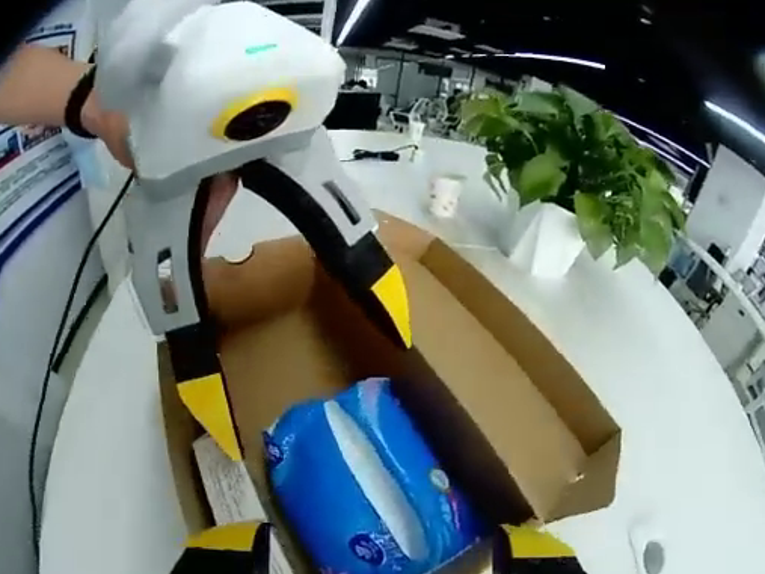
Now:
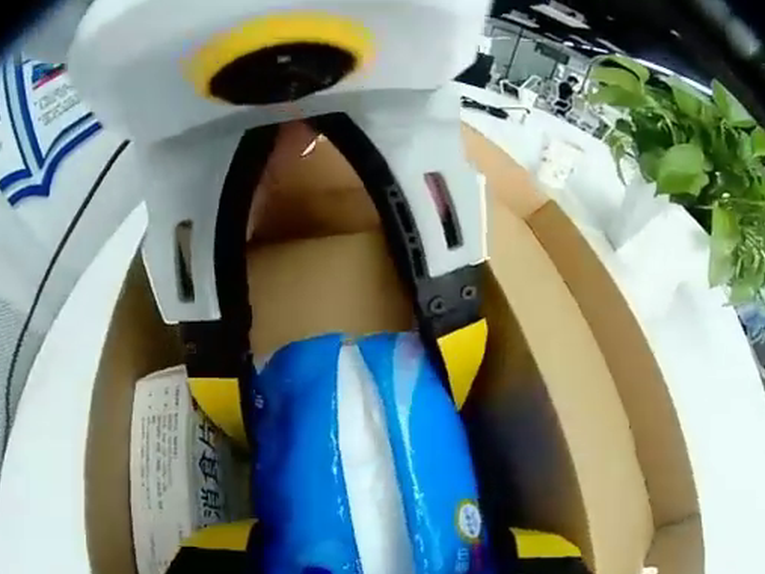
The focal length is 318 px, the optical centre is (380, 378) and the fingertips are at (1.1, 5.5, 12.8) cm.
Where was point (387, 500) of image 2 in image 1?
[386, 483]
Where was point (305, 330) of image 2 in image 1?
[292, 397]
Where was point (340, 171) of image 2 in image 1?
[277, 265]
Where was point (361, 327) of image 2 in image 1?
[332, 389]
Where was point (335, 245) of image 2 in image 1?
[288, 324]
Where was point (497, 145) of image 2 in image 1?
[384, 212]
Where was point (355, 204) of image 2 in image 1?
[293, 287]
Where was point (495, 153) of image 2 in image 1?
[385, 218]
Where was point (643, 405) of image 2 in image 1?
[543, 368]
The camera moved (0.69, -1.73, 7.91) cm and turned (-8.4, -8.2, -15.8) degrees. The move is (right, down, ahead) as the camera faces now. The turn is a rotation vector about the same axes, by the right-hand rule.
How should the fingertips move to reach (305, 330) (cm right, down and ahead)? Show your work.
Match in image 1: (292, 397)
Lens distortion: too large to triangulate
Depth by eye ≈ 19.3 cm
Right of the camera ≈ -4.7 cm
Down from the camera ≈ -3.1 cm
From the fingertips = (right, down, depth) − fingertips = (-4.7, -3.1, 19.3) − (1.1, 5.5, 12.8) = (-5.8, -8.6, 6.5) cm
Between the fingers? no
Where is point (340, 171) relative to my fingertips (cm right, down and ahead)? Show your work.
Match in image 1: (277, 265)
Lens distortion: too large to triangulate
Depth by eye ≈ 18.4 cm
Right of the camera ≈ -2.8 cm
Down from the camera ≈ -14.3 cm
From the fingertips = (right, down, depth) − fingertips = (-2.8, -14.3, 18.4) − (1.1, 5.5, 12.8) = (-3.9, -19.8, 5.6) cm
Between the fingers? no
